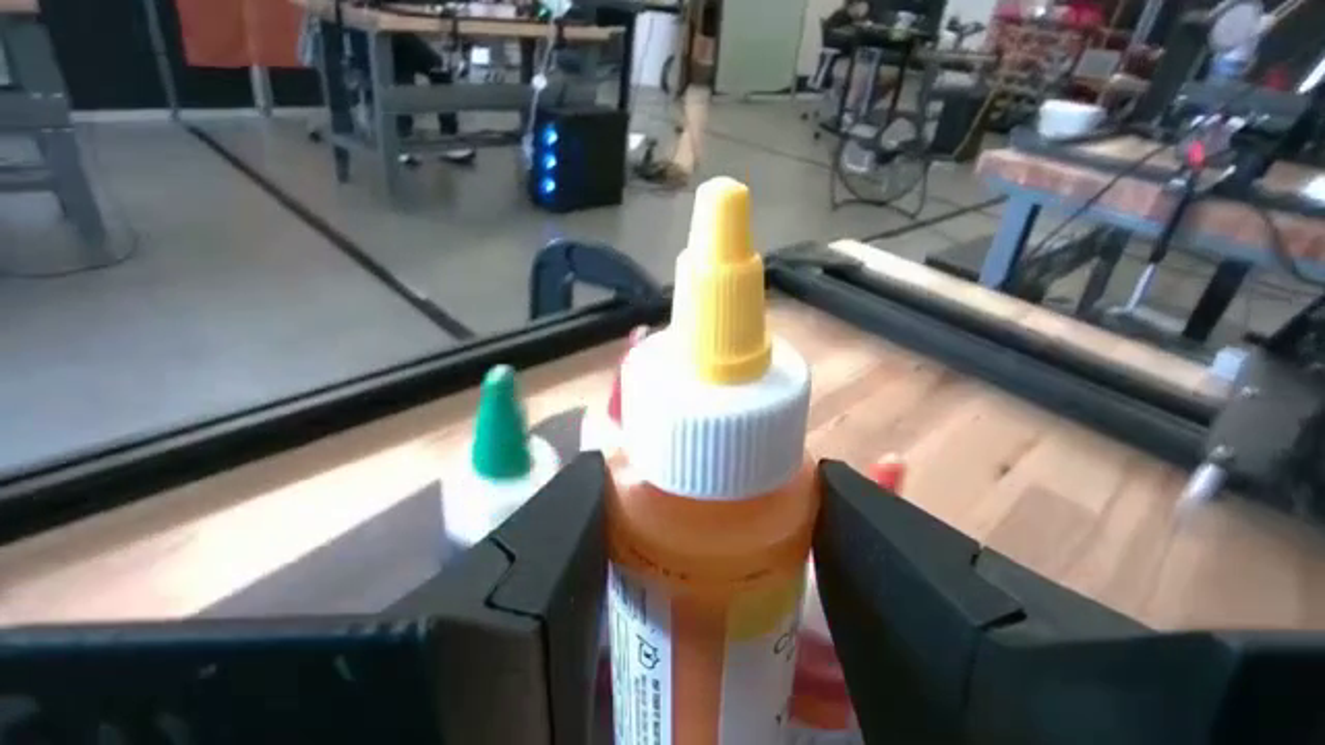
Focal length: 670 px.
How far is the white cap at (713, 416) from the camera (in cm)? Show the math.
Physical size ~ 2.5 cm
Endpoints: (623, 409), (806, 424)
Size in the image = sqrt((806 - 623)**2 + (424 - 409)**2) = 184 px
Depth = focal length * physical size / size in the image = 670 * 2.5 / 184 = 9.1 cm
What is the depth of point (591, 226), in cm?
325.3
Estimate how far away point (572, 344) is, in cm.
41.7
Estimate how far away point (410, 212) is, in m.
3.17
